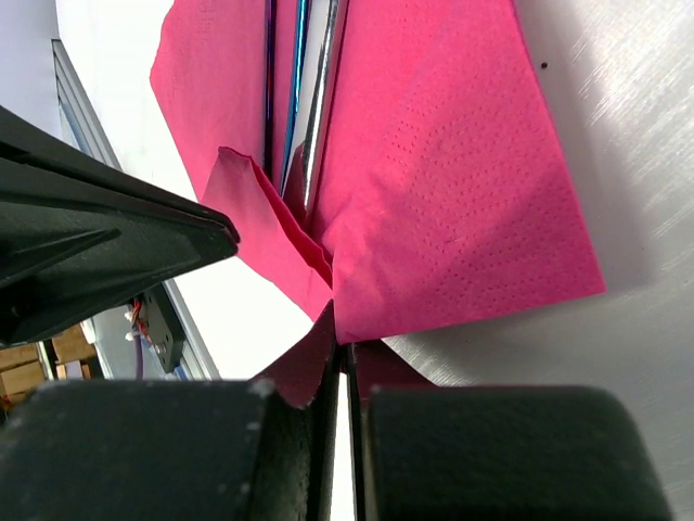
### Work out how far point column 171, row 270 is from the camera's viewpoint. I need it in cm.
roughly 14.3 cm

### Work out how far point column 31, row 203 is from the camera's viewpoint. I need it in cm.
roughly 11.5 cm

### Work out how far point column 498, row 318 is from the camera's viewpoint. I need it in cm.
roughly 11.0 cm

### Work out how far point column 384, row 117 is from the camera's viewpoint. I need it in cm.
roughly 12.5 cm

